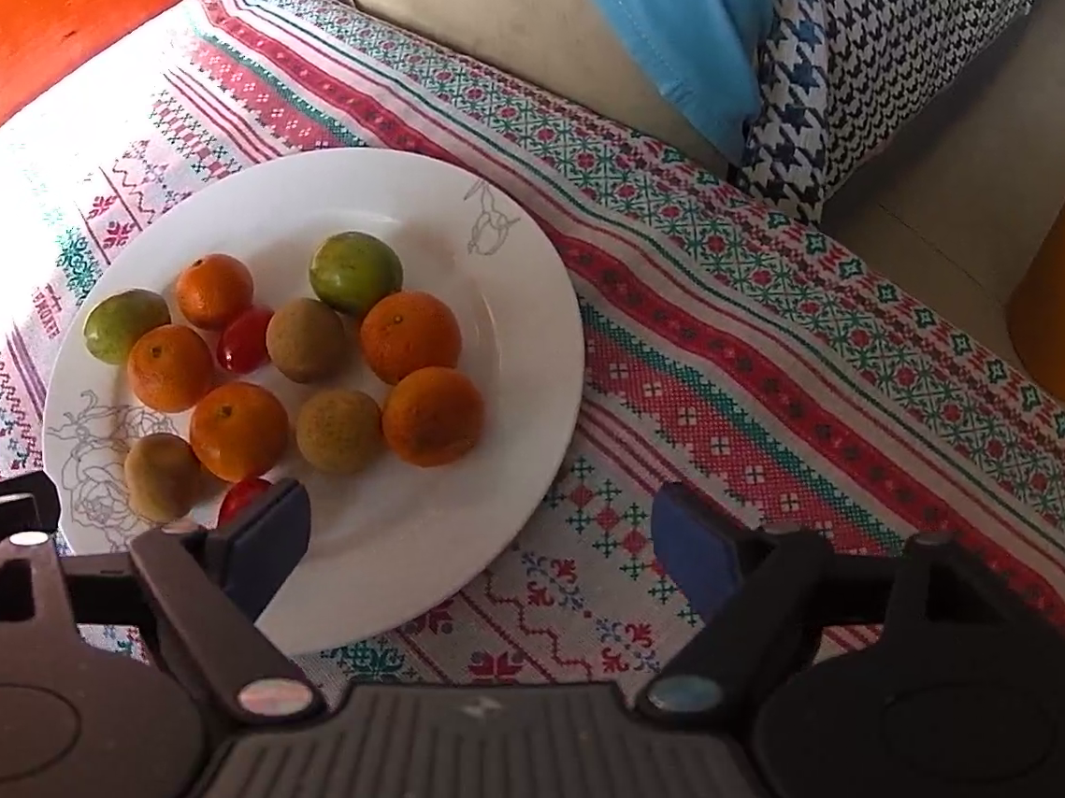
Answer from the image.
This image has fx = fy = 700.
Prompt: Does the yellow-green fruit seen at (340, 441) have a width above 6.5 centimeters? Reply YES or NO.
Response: NO.

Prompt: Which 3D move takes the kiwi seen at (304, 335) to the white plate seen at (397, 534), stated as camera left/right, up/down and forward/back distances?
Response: Right: 3.3 centimeters, down: 5.9 centimeters, back: 2.4 centimeters.

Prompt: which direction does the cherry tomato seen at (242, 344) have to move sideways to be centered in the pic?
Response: Right.

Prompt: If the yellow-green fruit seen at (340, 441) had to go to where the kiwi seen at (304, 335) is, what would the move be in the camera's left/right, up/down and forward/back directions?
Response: Left: 1.7 centimeters, up: 3.1 centimeters, forward: 2.4 centimeters.

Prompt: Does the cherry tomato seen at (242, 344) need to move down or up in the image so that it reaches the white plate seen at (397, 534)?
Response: Down.

